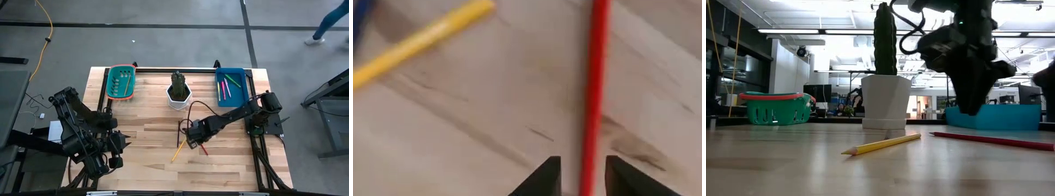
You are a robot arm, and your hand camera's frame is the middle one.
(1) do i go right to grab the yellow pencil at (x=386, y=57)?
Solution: No.
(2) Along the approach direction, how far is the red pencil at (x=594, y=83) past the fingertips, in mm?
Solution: 35
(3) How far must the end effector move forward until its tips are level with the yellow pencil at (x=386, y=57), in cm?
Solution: 4.5
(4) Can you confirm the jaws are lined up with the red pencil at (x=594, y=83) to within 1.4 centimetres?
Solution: No.
